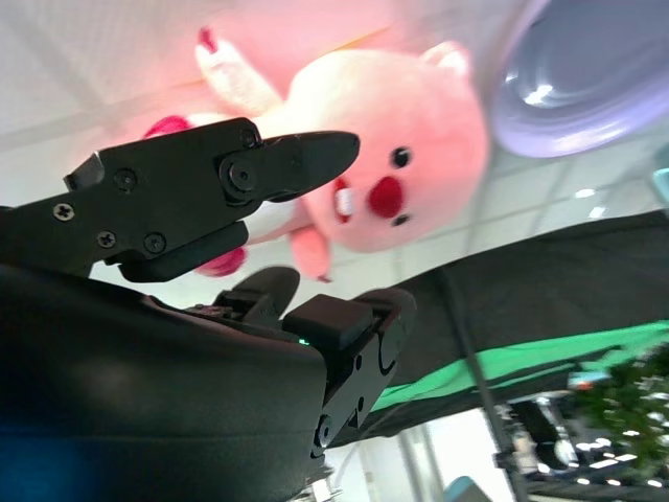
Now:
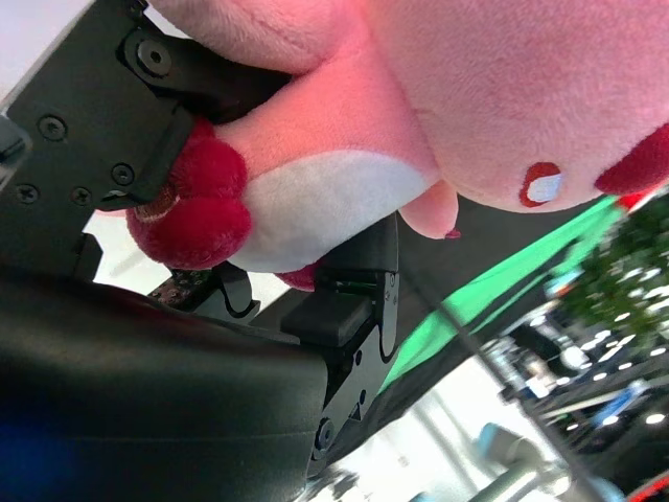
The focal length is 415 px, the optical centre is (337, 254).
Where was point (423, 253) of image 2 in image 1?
[475, 305]
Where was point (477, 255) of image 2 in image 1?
[522, 326]
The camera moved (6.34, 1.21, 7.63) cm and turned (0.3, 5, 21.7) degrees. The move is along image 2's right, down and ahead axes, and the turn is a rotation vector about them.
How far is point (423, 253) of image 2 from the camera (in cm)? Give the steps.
Match in image 1: (475, 305)
Lens distortion: small
Without the rotation = (475, 305) rotated by (-0.3, -5, -21.7) degrees = (446, 259)
Shift in x = 446 - 423 = 23 px
Pixels from centre = 446 - 337 = 109 px
Depth = (focal length × move right - pixels from centre × move ahead) / shift = (415 × 6.34 - 109 × 7.63) / 23 = (2631.1 - 831.67) / 23 = 1799.43 / 23 = 78.2 cm
